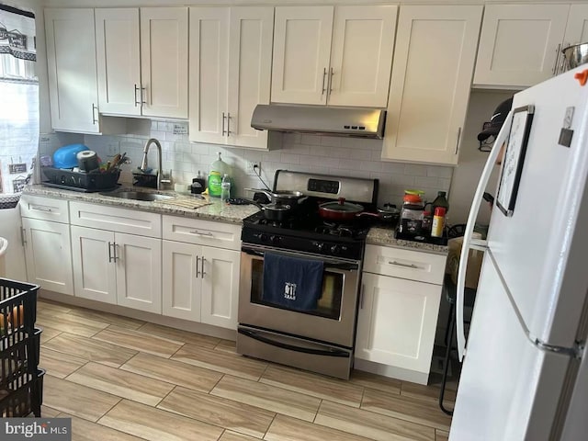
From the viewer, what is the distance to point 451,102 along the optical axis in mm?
2498

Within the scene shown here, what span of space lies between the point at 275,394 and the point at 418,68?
2120mm

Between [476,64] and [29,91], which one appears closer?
[476,64]

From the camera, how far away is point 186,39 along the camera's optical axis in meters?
2.96

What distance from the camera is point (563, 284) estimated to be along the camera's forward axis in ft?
2.69

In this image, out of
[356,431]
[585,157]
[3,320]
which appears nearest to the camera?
[585,157]

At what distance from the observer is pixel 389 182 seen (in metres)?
3.00

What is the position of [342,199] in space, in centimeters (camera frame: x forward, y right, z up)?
(282, 32, 14)

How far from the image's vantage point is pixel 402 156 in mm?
2654

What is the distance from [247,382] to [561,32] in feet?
8.74

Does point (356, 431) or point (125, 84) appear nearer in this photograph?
point (356, 431)

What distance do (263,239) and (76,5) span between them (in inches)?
92.8

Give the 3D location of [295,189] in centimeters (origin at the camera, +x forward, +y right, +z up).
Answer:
(313, 1, 23)

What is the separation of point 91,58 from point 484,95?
2.86m

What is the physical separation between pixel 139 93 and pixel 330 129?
61.6 inches

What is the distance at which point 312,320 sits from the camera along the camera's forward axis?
2.63 m

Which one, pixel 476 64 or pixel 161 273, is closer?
pixel 476 64

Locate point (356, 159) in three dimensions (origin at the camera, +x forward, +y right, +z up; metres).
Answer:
(3.04, 0.45, 0.44)

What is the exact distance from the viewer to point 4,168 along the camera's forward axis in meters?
3.04

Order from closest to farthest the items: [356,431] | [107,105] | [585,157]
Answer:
1. [585,157]
2. [356,431]
3. [107,105]

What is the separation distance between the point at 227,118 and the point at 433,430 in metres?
2.33

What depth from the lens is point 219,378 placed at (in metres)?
2.60

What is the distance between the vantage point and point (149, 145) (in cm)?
336
